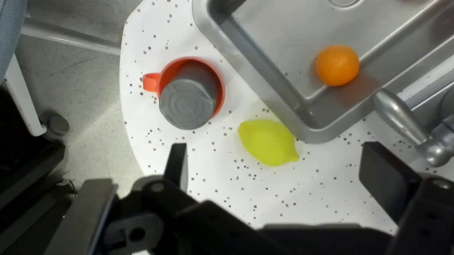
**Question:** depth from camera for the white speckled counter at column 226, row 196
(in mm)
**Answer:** 346 mm

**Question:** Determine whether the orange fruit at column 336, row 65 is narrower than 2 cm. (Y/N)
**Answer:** N

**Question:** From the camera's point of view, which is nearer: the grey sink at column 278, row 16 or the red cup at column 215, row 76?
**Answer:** the red cup

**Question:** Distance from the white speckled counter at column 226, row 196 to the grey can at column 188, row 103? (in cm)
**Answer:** 14.2 cm

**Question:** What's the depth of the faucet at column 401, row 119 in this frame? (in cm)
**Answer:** 24.9 cm

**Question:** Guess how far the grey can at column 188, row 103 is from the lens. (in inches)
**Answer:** 9.7 in

